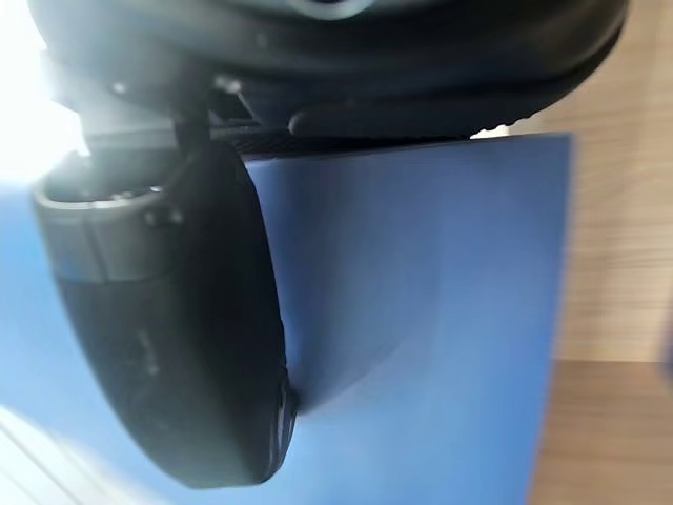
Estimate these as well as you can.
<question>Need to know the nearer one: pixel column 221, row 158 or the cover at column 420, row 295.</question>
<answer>Looks like pixel column 221, row 158.</answer>
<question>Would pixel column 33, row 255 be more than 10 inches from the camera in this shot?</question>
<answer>no</answer>
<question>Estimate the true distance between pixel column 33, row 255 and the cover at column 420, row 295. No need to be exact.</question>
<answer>Roughly 17 centimeters.</answer>
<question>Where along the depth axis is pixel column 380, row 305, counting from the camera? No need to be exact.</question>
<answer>It's about 10 centimeters away.</answer>
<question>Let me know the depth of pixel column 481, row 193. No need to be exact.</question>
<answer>Looks like 9 centimeters.</answer>
